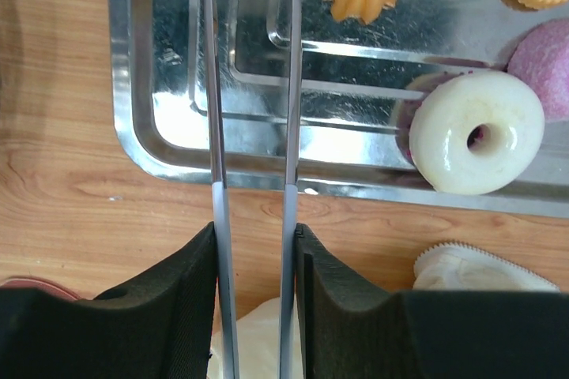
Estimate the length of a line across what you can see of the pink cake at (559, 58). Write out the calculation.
Real size ≈ 5.3 cm
Edges: (559, 20), (559, 120)
Size in the image = 120 − 20 = 100 px
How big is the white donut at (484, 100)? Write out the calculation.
Real size ≈ 6.6 cm
Edges: (466, 75), (488, 192)
Size in the image = √((488 − 466)² + (192 − 75)²) = 119 px
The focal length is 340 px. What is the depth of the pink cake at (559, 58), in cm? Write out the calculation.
Distance = focal length × real size / size in the image = 340 × 5.3 / 100 = 18.0 cm
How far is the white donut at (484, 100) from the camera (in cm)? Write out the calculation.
Distance = focal length × real size / size in the image = 340 × 6.6 / 119 = 18.9 cm
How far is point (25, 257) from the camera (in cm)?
24.3
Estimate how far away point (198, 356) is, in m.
0.102
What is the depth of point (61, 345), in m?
0.041
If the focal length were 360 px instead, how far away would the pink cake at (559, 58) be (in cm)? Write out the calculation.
Distance = focal length × real size / size in the image = 360 × 5.3 / 100 = 19.1 cm
